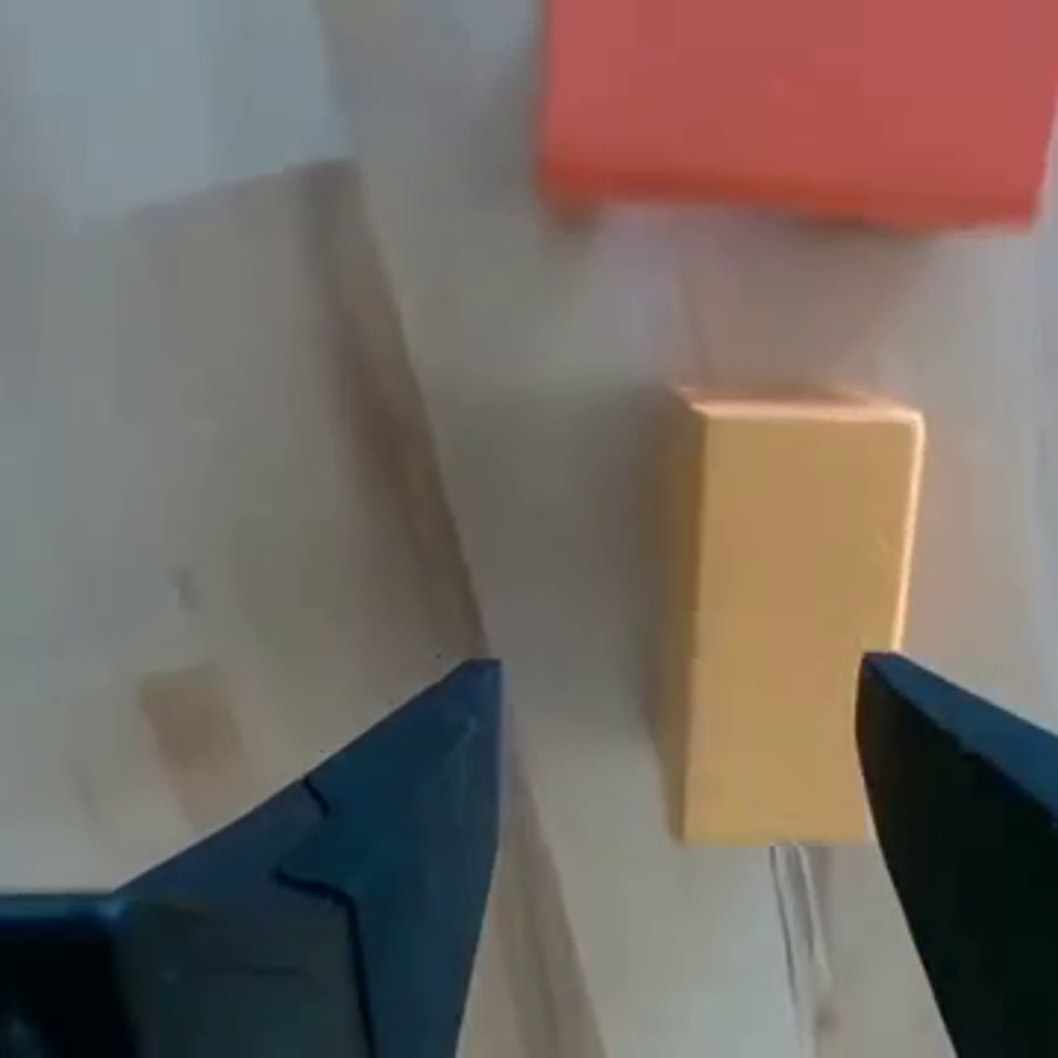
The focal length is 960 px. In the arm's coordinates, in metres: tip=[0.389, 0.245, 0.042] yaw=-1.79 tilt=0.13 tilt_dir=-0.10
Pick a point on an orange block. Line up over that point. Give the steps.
Orange block: at (789, 601)
Spot straight below the gripper: (681, 650)
Offset right in the picture ~ 0.014 m
Offset up in the picture ~ 0.007 m
Picture right, in the arm's axes = (cos(yaw), sin(yaw)) = (cos(-1.79), sin(-1.79)) = (-0.217, -0.976)
Picture up, in the arm's axes = (-sin(yaw), cos(yaw)) = (0.976, -0.217)
Move = offset right * picture right + offset up * picture up = 0.014 * (-0.217, -0.976) + 0.007 * (0.976, -0.217) = (0.004, -0.015) m
New position = tip + move = (0.389, 0.245) + (0.004, -0.015) = (0.393, 0.230) m
Length of the move = sqrt(0.004**2 + (-0.015)**2) = 0.016 m
Lined up to begin with (within 0.02 m)? 0.016 < 0.02, so yes
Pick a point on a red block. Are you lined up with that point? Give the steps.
Red block: at (803, 104)
Spot straight below the gripper: (681, 650)
Offset right in the picture ~ 0.013 m
Offset up in the picture ~ 0.066 m
Picture right, in the arm's axes = (cos(yaw), sin(yaw)) = (cos(-1.79), sin(-1.79)) = (-0.217, -0.976)
Picture up, in the arm's axes = (-sin(yaw), cos(yaw)) = (0.976, -0.217)
Move = offset right * picture right + offset up * picture up = 0.013 * (-0.217, -0.976) + 0.066 * (0.976, -0.217) = (0.062, -0.027) m
New position = tip + move = (0.389, 0.245) + (0.062, -0.027) = (0.451, 0.218) m
Length of the move = sqrt(0.062**2 + (-0.027)**2) = 0.068 m
Lined up (within 0.02 m)? 0.068 >= 0.02, so no
